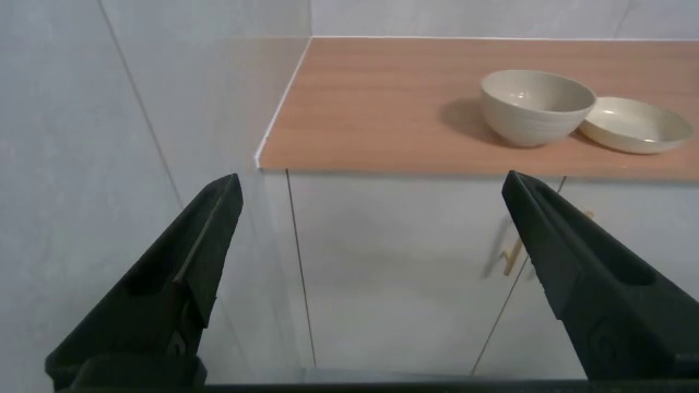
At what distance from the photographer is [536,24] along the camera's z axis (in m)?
0.866

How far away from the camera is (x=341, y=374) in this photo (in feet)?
3.075

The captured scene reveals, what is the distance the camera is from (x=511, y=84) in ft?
1.711

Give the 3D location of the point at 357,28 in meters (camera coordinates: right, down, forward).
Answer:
(0.022, -0.416, 0.863)

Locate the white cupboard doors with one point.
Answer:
(381,272)

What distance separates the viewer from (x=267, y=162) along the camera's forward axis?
0.432 meters

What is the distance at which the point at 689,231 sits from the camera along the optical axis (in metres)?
0.540

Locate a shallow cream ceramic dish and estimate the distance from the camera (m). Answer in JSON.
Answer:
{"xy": [640, 123], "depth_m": 0.530}

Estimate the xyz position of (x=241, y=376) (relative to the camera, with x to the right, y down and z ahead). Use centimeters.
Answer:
(-12.7, 21.2, 41.9)

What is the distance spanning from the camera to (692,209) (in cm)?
51.0

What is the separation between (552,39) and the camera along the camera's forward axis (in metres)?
0.887

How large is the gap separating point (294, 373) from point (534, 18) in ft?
3.341

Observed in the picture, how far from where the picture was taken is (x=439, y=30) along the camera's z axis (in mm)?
874
